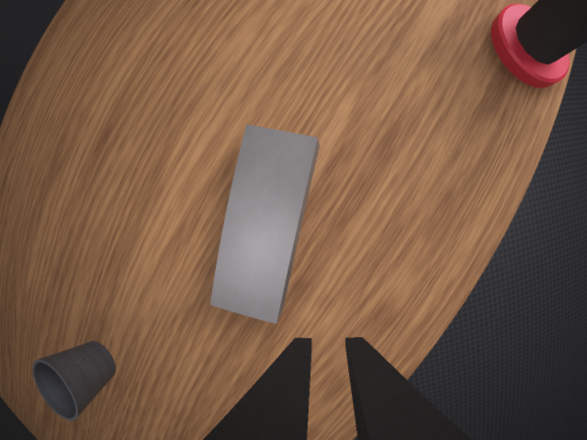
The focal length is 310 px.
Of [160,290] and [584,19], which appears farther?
[160,290]

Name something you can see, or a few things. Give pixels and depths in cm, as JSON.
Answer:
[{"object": "block", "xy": [264, 221], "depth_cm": 21.8}, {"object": "cup", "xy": [77, 375], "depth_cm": 21.7}]

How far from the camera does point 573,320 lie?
0.772m

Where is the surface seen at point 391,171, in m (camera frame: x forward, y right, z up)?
(0.234, 0.078, 0.039)

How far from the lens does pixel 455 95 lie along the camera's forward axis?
22.3 centimetres

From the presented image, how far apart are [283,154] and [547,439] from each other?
167.5cm

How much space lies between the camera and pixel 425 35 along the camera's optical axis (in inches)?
8.77

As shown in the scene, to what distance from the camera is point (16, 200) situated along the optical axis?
293mm

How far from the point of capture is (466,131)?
223mm

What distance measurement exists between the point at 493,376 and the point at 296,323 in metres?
1.025

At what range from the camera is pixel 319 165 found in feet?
0.791

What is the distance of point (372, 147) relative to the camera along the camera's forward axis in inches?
9.25

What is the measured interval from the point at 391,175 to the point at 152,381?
0.314m

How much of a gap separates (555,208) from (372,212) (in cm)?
98.5

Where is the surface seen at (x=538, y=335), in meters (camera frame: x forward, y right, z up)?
(0.797, 0.876, -0.425)

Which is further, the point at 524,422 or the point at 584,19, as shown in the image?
the point at 524,422

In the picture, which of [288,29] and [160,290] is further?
[160,290]

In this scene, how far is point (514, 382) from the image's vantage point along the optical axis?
815 millimetres
